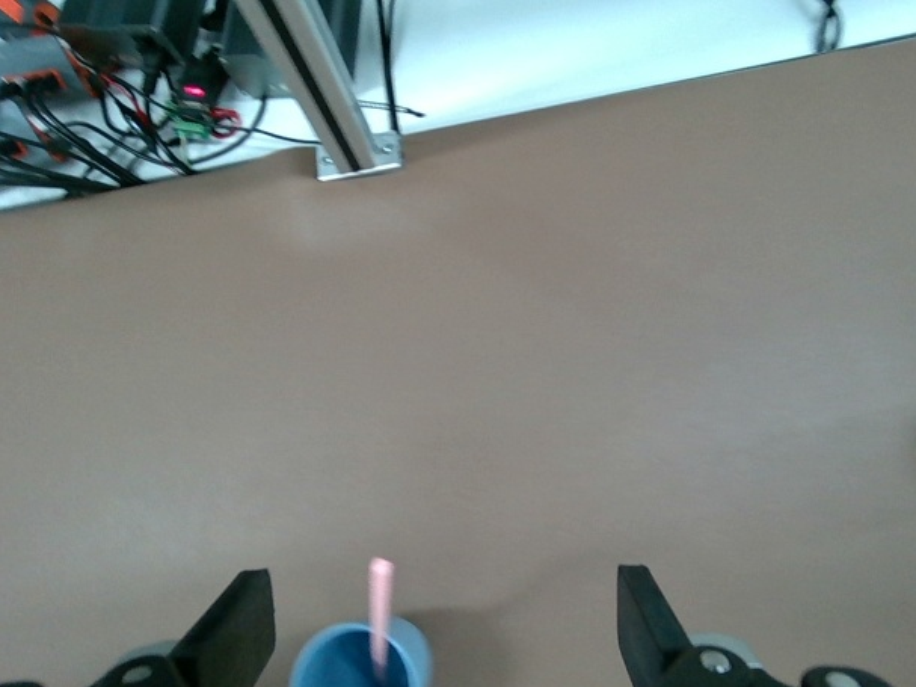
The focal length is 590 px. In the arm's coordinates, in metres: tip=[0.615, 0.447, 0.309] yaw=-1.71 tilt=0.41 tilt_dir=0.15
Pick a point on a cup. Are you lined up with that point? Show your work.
Cup: pixel (362, 677)
Spot straight below the gripper: (517, 548)
Offset right in the image ~ -0.106 m
Offset up in the image ~ -0.082 m
Image right, in the arm's axes = (cos(yaw), sin(yaw)) = (cos(-1.71), sin(-1.71)) = (-0.139, -0.990)
Image up, in the arm's axes = (-sin(yaw), cos(yaw)) = (0.990, -0.139)
Move = offset right * image right + offset up * image up = -0.106 * (-0.139, -0.990) + (-0.082) * (0.990, -0.139) = (-0.066, 0.116) m
Goal = tip + move = (0.615, 0.447) + (-0.066, 0.116) = (0.549, 0.563) m
Length of the move = sqrt((-0.066)**2 + 0.116**2) = 0.133 m
Lined up (within 0.02 m)? 0.133 >= 0.02, so no
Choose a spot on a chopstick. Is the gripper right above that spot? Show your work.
Chopstick: pixel (379, 609)
Spot straight below the gripper: (517, 548)
Offset right in the image ~ -0.074 m
Offset up in the image ~ -0.031 m
Image right, in the arm's axes = (cos(yaw), sin(yaw)) = (cos(-1.71), sin(-1.71)) = (-0.139, -0.990)
Image up, in the arm's axes = (-sin(yaw), cos(yaw)) = (0.990, -0.139)
Move = offset right * image right + offset up * image up = -0.074 * (-0.139, -0.990) + (-0.031) * (0.990, -0.139) = (-0.020, 0.078) m
Goal = tip + move = (0.615, 0.447) + (-0.020, 0.078) = (0.595, 0.525) m
Length of the move = sqrt((-0.020)**2 + 0.078**2) = 0.081 m
Lined up (within 0.02 m)? 0.081 >= 0.02, so no
